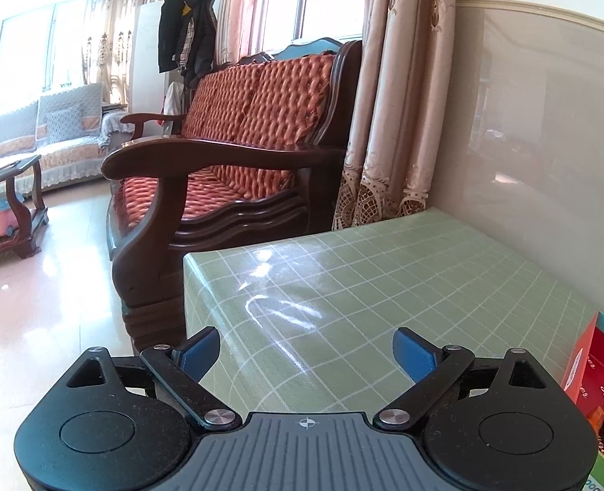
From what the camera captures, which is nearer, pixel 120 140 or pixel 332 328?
pixel 332 328

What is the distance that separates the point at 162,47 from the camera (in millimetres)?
1592

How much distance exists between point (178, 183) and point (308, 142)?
0.36 meters

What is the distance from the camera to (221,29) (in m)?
1.50

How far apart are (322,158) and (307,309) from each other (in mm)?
499

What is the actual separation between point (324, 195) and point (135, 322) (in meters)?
0.56

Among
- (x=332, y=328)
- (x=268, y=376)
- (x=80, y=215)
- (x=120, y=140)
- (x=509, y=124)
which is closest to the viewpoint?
(x=268, y=376)

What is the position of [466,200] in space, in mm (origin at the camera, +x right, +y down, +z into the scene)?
(364, -104, 582)

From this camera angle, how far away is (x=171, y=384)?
69 millimetres

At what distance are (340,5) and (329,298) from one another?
1208mm

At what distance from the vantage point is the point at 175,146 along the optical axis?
484mm

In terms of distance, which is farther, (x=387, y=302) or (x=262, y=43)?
(x=262, y=43)

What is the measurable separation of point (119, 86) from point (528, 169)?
3.31 metres

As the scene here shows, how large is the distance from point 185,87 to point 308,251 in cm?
199.7

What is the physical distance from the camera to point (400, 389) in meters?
0.20

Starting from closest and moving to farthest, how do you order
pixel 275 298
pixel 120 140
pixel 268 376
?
pixel 268 376, pixel 275 298, pixel 120 140

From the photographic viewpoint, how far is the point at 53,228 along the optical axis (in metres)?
1.24

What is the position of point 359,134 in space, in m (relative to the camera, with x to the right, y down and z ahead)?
(0.124, -0.242, 0.607)

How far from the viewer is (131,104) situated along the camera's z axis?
2167 mm

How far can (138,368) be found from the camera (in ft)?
0.26

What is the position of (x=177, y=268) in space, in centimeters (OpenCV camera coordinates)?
(-27.1, 4.8, 60.9)

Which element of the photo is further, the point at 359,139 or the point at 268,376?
the point at 359,139

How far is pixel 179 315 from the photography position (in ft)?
2.15
